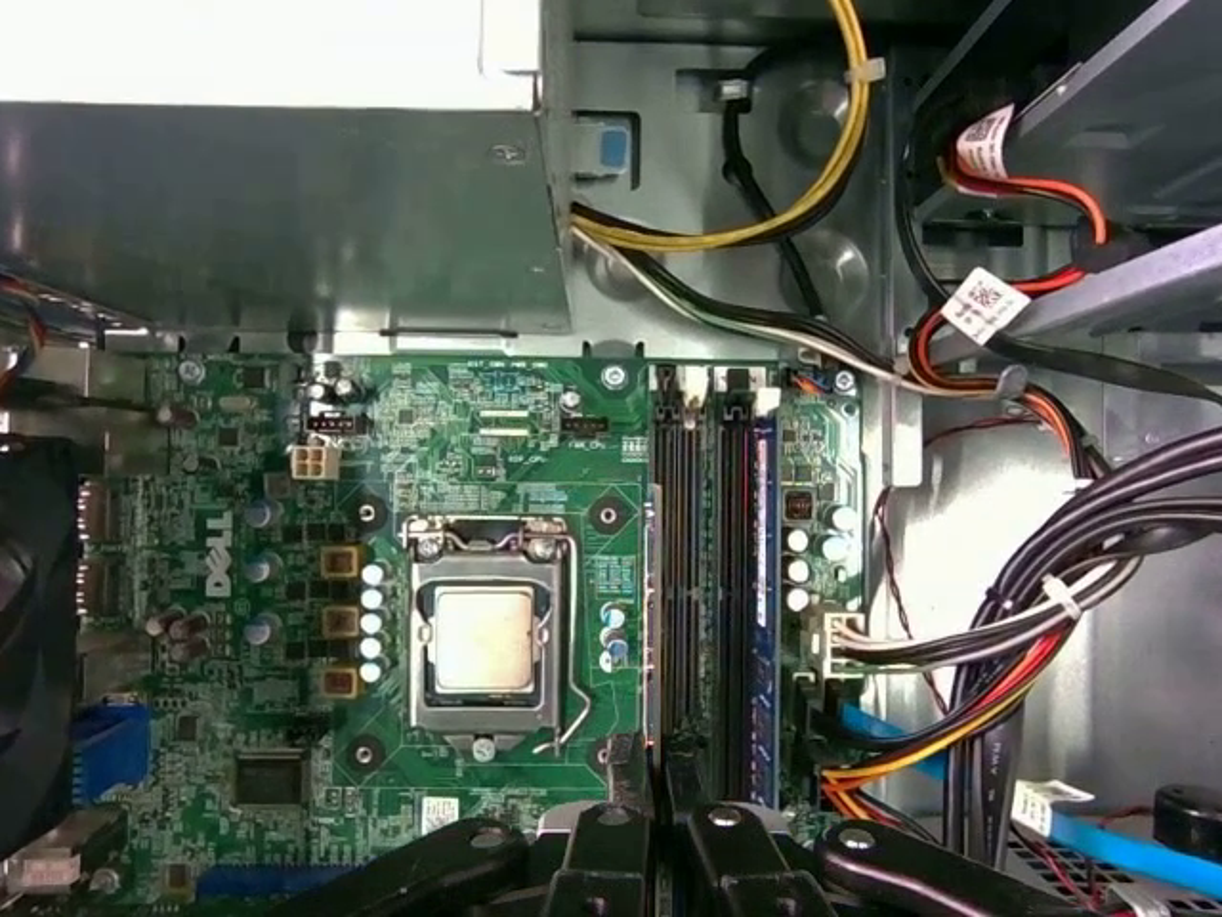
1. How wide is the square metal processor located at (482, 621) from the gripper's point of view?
Roughly 30 millimetres
